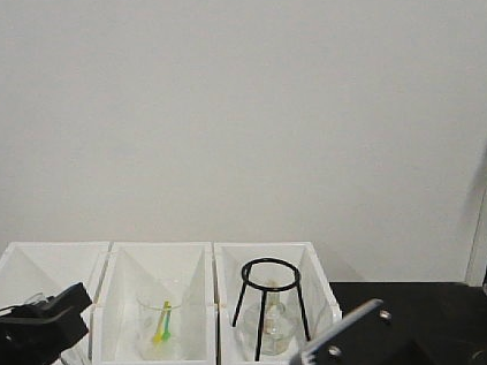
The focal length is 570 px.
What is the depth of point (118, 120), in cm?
86.6
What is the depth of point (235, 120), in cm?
87.1
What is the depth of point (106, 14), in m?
0.81
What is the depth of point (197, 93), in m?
0.85
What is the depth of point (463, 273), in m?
1.00
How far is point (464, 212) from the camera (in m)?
0.94
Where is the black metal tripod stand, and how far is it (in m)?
(245, 271), 0.887 m
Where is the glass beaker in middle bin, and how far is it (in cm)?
(152, 302), 90.2 cm
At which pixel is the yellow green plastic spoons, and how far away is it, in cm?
(162, 333), 82.2 cm
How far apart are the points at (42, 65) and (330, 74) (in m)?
0.43
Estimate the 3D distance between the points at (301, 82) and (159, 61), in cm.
21.3
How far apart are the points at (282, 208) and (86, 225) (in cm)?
32.5
